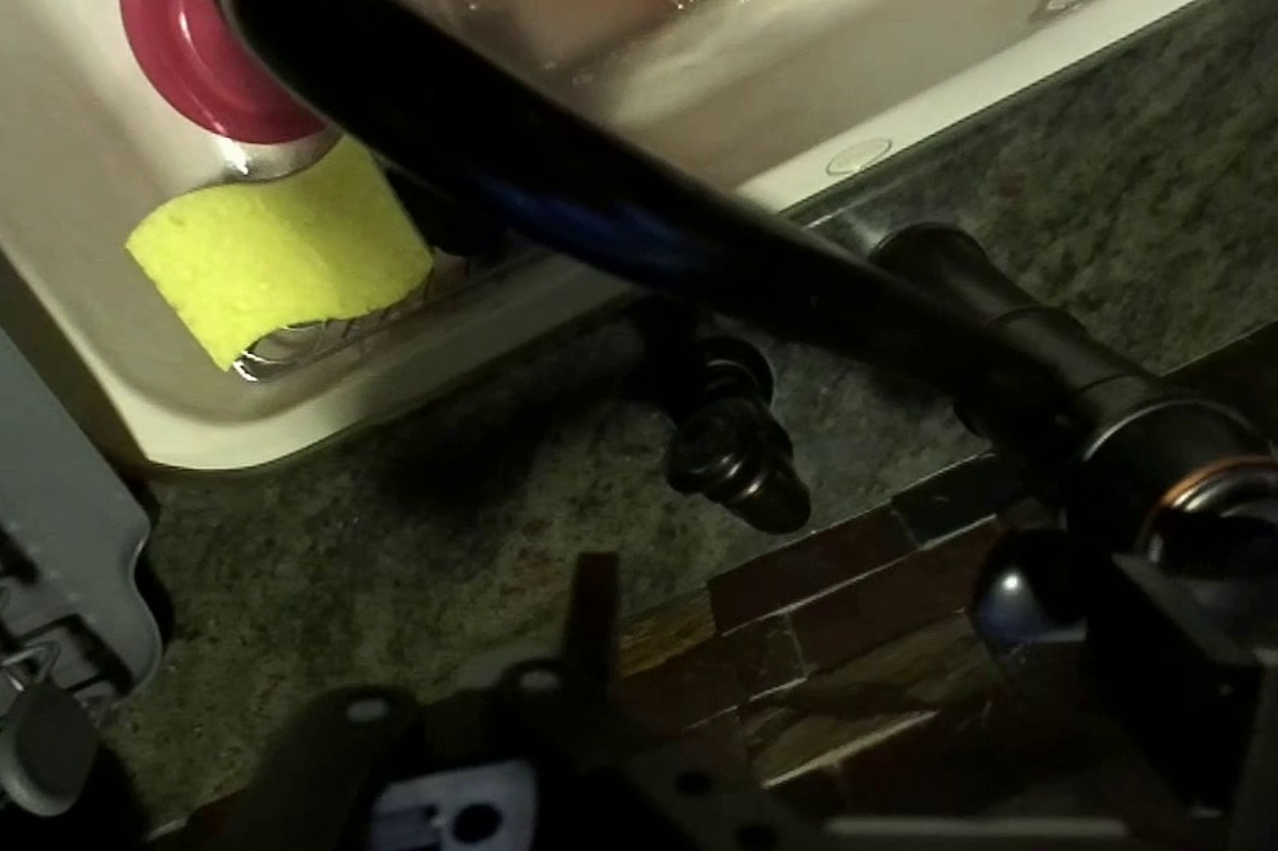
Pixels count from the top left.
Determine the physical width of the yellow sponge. 64 millimetres
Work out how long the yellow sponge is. 115 millimetres
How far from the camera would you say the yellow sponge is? 456 millimetres
